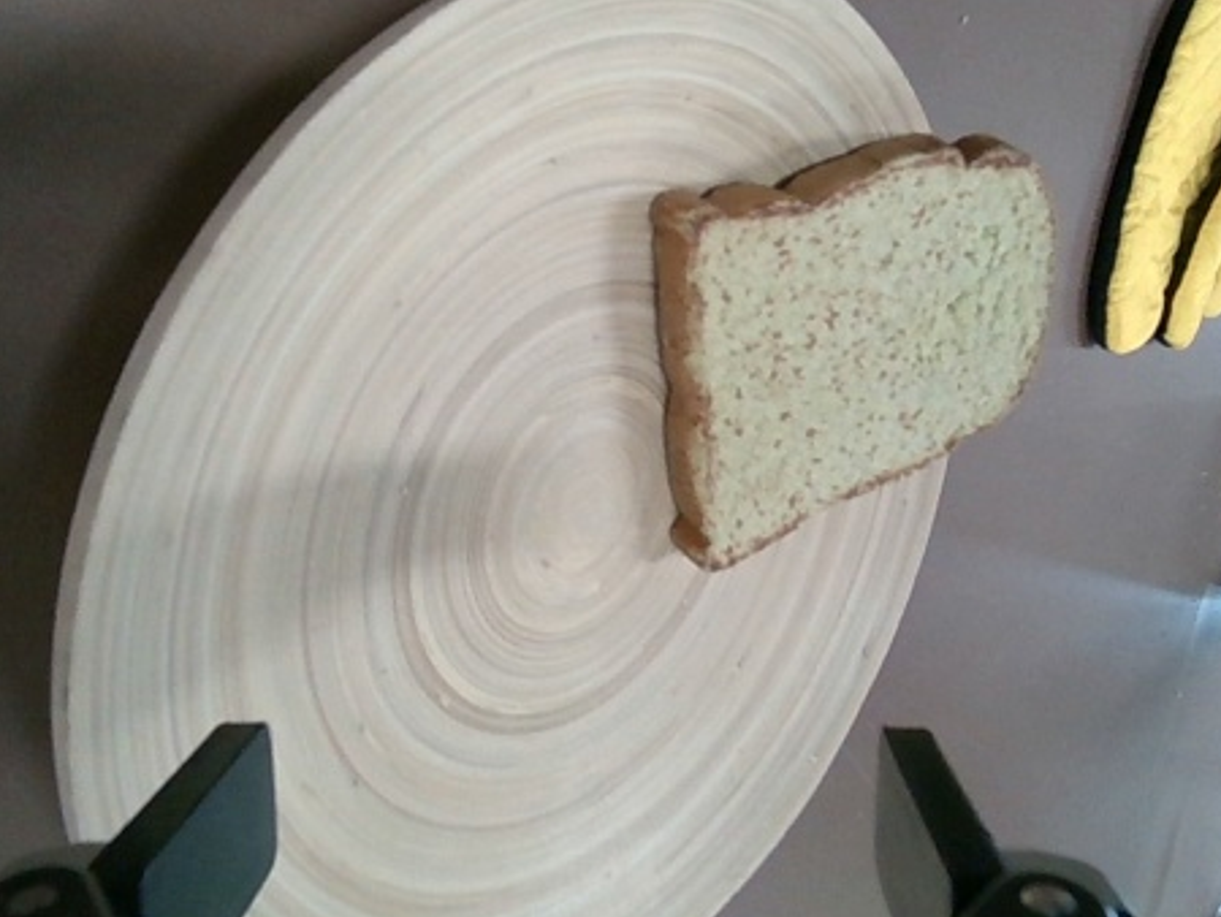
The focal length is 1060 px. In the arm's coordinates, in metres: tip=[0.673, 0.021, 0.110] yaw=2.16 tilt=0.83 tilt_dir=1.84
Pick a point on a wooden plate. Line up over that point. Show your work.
Wooden plate: at (375, 505)
Spot straight below the gripper: (283, 595)
Error right in the picture ≈ 0.027 m
Error up in the picture ≈ 0.011 m
Picture right, in the arm's axes = (cos(yaw), sin(yaw)) = (cos(2.16), sin(2.16)) = (-0.556, 0.831)
Picture up, in the arm's axes = (-sin(yaw), cos(yaw)) = (-0.831, -0.556)
Move = error right × picture right + error up × picture up = 0.027 × (-0.556, 0.831) + 0.011 × (-0.831, -0.556) = (-0.024, 0.016) m
Target = tip + move = (0.673, 0.021) + (-0.024, 0.016) = (0.649, 0.037) m
Distance to move = √((-0.024)² + 0.016²) = 0.029 m
Lined up already (within 0.02 m)? 0.029 ≥ 0.02, so no
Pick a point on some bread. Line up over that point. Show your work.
Bread: at (853, 313)
Spot straight below the gripper: (283, 595)
Error right in the picture ≈ 0.174 m
Error up in the picture ≈ 0.034 m
Picture right, in the arm's axes = (cos(yaw), sin(yaw)) = (cos(2.16), sin(2.16)) = (-0.556, 0.831)
Picture up, in the arm's axes = (-sin(yaw), cos(yaw)) = (-0.831, -0.556)
Move = error right × picture right + error up × picture up = 0.174 × (-0.556, 0.831) + 0.034 × (-0.831, -0.556) = (-0.125, 0.126) m
Target = tip + move = (0.673, 0.021) + (-0.125, 0.126) = (0.548, 0.147) m
Distance to move = √((-0.125)² + 0.126²) = 0.177 m
Lined up already (within 0.02 m)? 0.177 ≥ 0.02, so no
